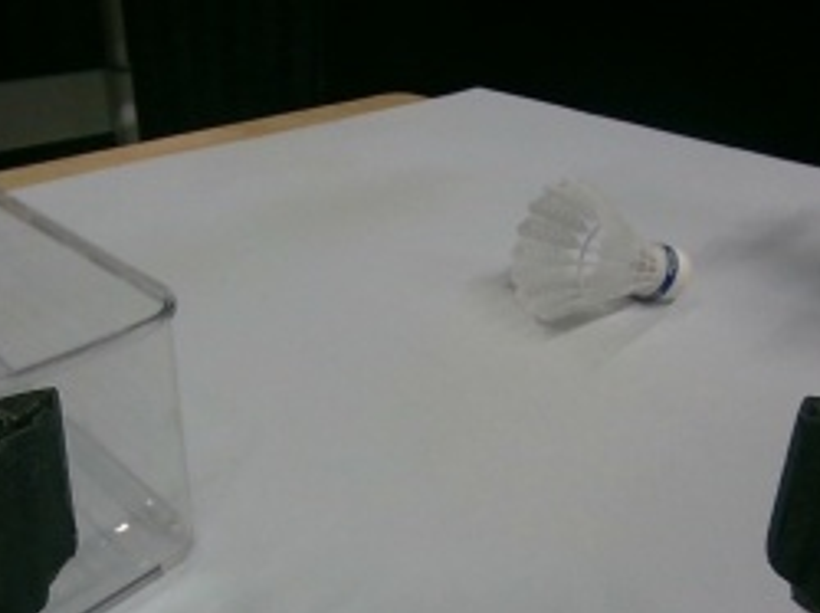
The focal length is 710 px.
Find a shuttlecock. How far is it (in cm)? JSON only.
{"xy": [588, 267], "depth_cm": 30.3}
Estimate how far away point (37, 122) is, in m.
1.451
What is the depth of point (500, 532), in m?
0.216
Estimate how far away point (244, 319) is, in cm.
31.1
